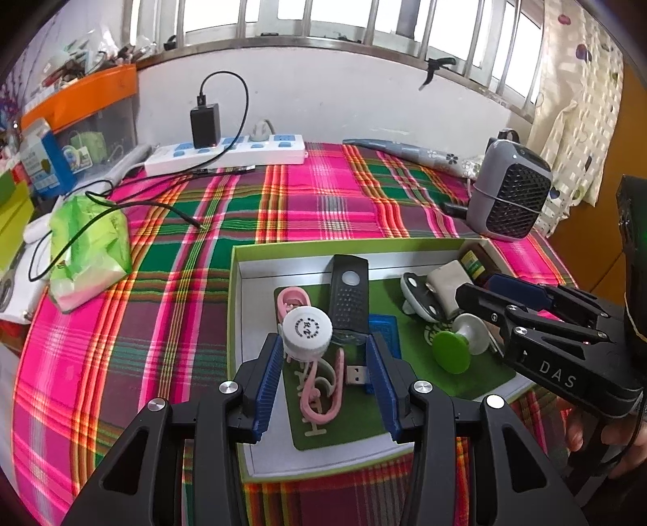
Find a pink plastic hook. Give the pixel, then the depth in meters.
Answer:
(305, 400), 0.119 meters

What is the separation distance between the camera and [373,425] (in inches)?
5.04

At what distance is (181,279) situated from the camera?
0.599ft

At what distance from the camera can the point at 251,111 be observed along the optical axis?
0.45m

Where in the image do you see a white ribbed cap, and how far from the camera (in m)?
(307, 330), 0.128 m

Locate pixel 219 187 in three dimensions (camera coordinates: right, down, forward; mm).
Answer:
(-130, -111, 282)

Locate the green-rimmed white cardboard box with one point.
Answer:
(237,307)

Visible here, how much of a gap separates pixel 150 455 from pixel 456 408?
0.10m

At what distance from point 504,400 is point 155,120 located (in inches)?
27.54

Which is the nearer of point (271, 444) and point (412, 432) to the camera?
point (412, 432)

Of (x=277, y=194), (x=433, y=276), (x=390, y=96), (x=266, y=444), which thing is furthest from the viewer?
(x=390, y=96)

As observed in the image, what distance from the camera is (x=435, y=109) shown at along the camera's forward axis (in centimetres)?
47.8

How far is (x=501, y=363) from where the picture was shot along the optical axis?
16.0 cm

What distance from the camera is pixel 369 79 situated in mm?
422

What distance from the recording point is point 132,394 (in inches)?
4.60

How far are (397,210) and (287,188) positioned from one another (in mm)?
134

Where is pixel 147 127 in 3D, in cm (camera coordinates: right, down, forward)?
(-41.9, -35.3, 40.8)

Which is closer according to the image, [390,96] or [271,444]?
[271,444]

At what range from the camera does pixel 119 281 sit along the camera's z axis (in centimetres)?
17.2

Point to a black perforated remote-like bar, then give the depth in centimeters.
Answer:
[348, 291], 16.5 centimeters

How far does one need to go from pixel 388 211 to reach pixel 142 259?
26.3 cm
